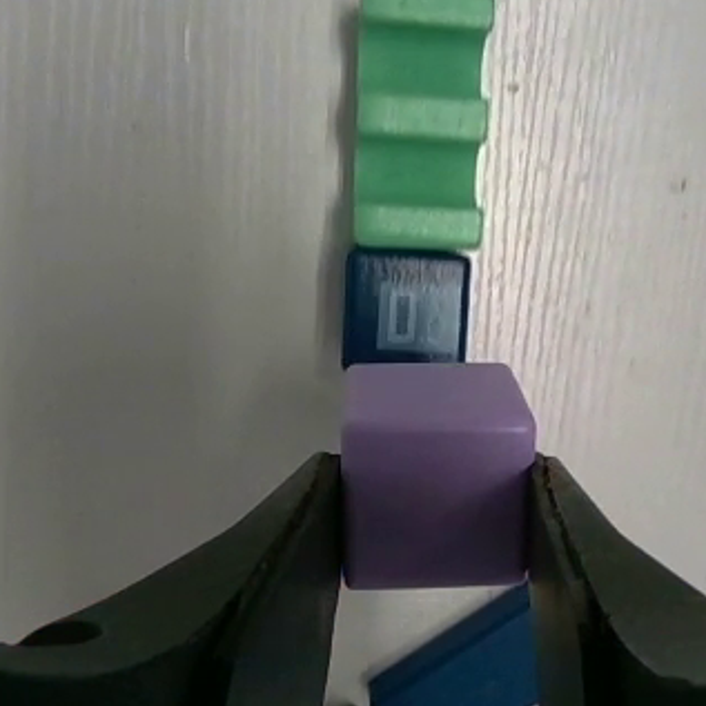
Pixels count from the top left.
Would the purple cube located at (437, 435) lead if the green block located at (422, 110) and the purple cube located at (437, 435) got reeled in toward the camera together? -> Yes.
Cropping slivers off the image's upper edge, which object is lost sooner, the blue block located at (466, 680) or the green block located at (422, 110)? -> The green block.
